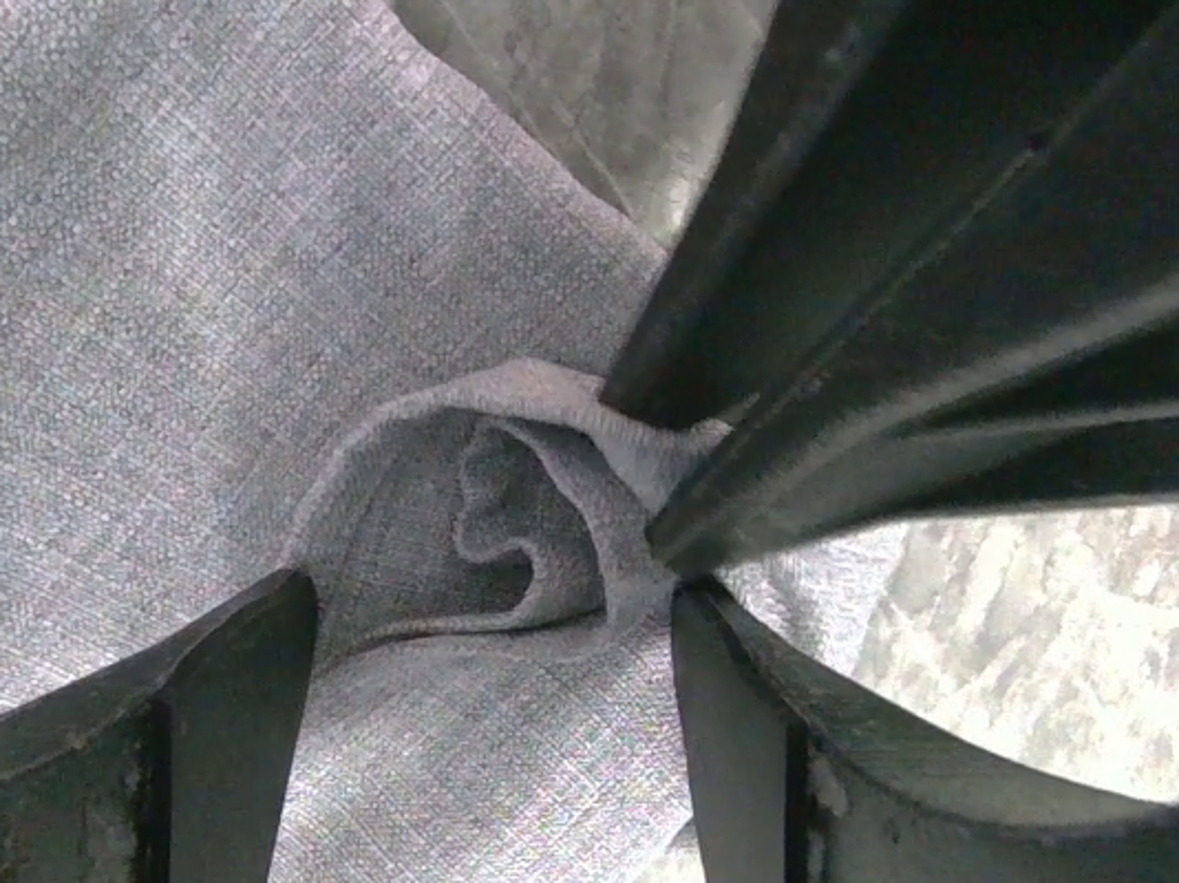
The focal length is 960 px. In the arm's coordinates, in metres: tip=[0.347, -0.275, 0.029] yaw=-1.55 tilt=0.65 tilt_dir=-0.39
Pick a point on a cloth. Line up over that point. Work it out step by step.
Cloth: pixel (195, 283)
Spot straight below the gripper: (488, 590)
Offset right in the picture ≈ -0.040 m
Offset up in the picture ≈ 0.048 m
Picture right, in the arm's axes = (cos(yaw), sin(yaw)) = (cos(-1.55), sin(-1.55)) = (0.021, -1.000)
Picture up, in the arm's axes = (-sin(yaw), cos(yaw)) = (1.000, 0.021)
Move = offset right * picture right + offset up * picture up = -0.040 * (0.021, -1.000) + 0.048 * (1.000, 0.021) = (0.047, 0.041) m
New position = tip + move = (0.347, -0.275) + (0.047, 0.041) = (0.394, -0.234) m
Distance to move = sqrt(0.047^2 + 0.041^2) = 0.062 m
Already lined up (within 0.02 m)? 0.062 >= 0.02, so no
